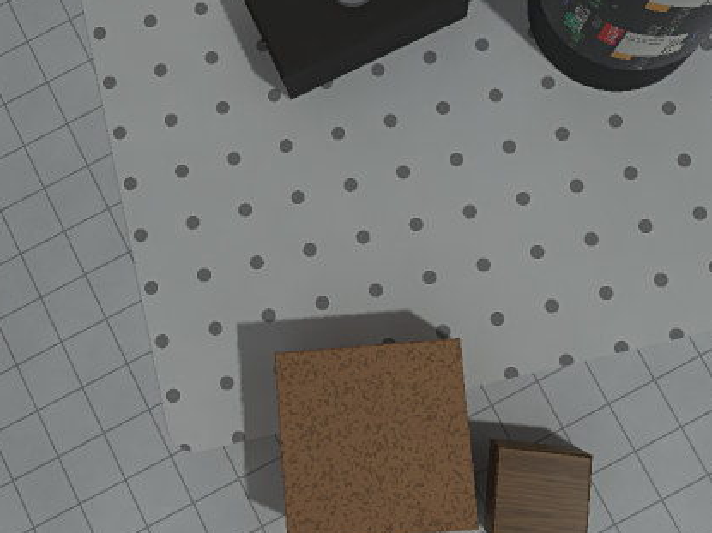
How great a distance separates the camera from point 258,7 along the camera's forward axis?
487 mm

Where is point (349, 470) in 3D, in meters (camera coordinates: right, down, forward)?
(-0.003, 0.087, 0.457)

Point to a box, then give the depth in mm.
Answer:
[374,441], 458 mm

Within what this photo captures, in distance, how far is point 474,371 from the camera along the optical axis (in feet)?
1.681

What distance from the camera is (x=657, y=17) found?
407 millimetres

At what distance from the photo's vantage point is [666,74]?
510 mm

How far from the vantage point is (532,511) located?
0.467m

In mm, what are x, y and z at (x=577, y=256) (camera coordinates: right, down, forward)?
(108, -5, 515)

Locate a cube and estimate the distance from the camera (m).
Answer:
(537, 496), 0.467 m

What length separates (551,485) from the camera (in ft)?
1.533

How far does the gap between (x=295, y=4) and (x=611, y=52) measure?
0.482 ft

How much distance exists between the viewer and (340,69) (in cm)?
51.3

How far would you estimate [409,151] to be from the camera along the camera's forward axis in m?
0.523
